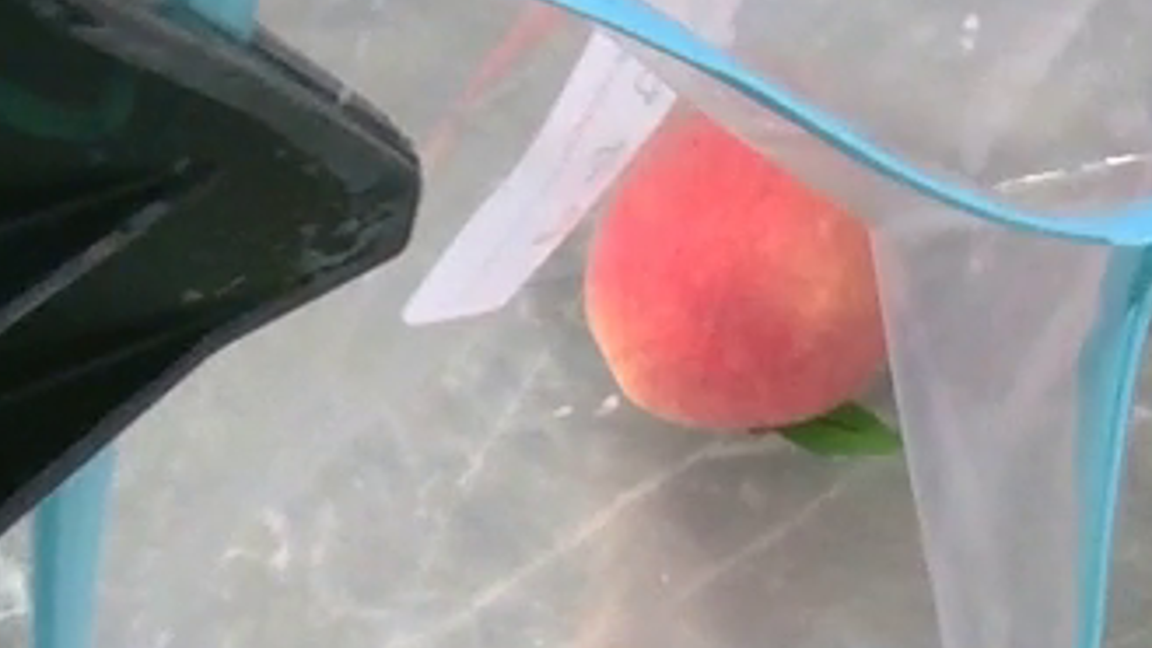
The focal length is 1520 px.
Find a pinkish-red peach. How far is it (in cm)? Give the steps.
Position in the image: (726, 281)
Opposite edges: (603, 219), (870, 386)
Span in pixels = sqrt((870 - 603)^2 + (386 - 219)^2) = 315 px
Physical span: about 7.0 cm
Depth = focal length * physical span / span in pixels = 1520 * 7.0 / 315 = 33.8 cm
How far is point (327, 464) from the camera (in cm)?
43.4
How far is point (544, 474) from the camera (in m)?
0.407
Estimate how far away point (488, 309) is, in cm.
42.5
